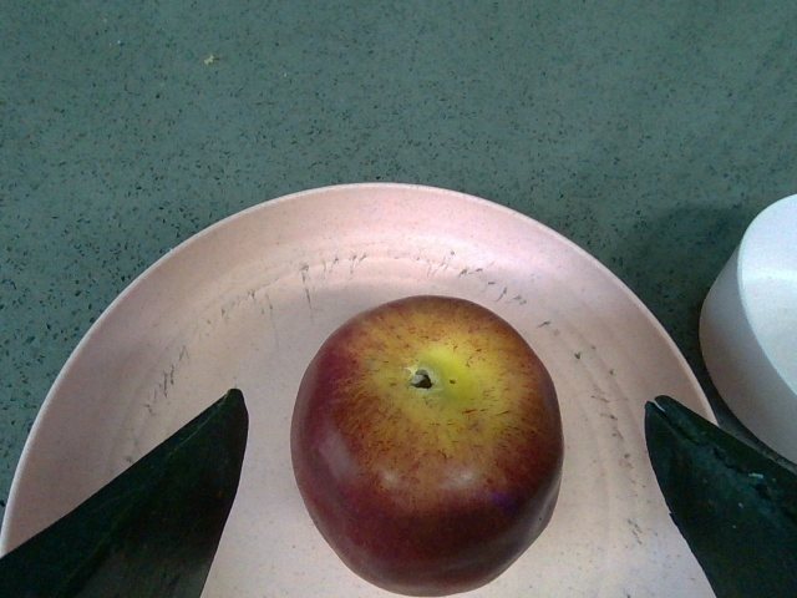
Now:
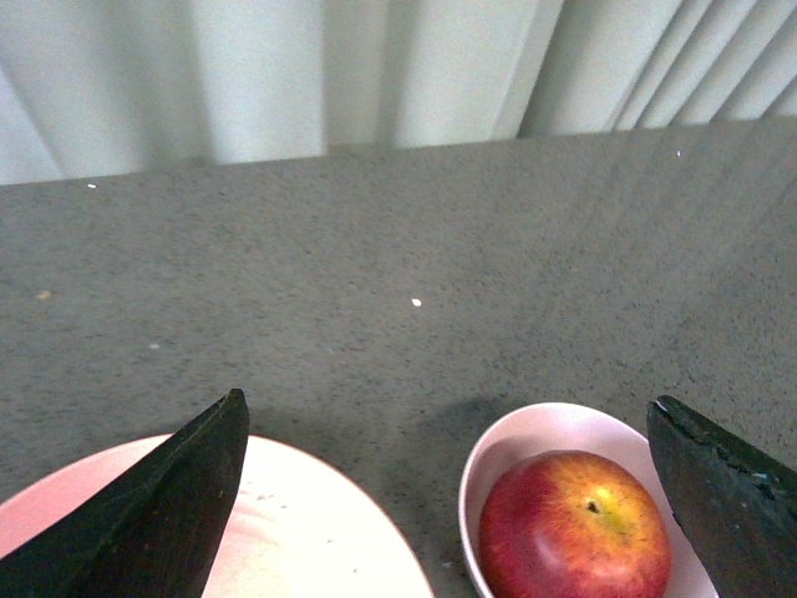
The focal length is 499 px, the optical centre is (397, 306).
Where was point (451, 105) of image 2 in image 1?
out of view
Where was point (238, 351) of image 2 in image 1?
[421, 130]
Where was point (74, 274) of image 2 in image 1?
[237, 44]
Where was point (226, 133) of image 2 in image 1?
out of view
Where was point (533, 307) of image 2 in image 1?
[779, 113]
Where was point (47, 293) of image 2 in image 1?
[213, 60]
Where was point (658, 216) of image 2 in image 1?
out of view
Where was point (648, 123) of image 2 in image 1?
out of view
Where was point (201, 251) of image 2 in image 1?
[370, 28]
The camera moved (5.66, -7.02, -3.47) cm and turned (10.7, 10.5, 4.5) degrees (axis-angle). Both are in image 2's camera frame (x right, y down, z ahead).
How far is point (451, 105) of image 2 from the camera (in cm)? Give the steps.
Match in image 1: out of view, so can't triangulate
Estimated depth ~ 46.1 cm
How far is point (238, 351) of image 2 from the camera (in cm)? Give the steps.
Match in image 1: (421, 130)
Lens distortion: small
Corrected for the turn = (421, 130) rotated by (-10.7, -10.5, -4.5) degrees = (320, 231)
Disparity in y = 231 - 351 = -120 px
Pixels from centre = 231 - 306 = -75 px
Depth = (focal length * move down - pixels from centre * move ahead) / disparity = (499 * (-7.02) - (-75) * (-3.47)) / (-120) = (-3502.98 - 260.25) / (-120) = -3763.23 / (-120) = 31.4 cm
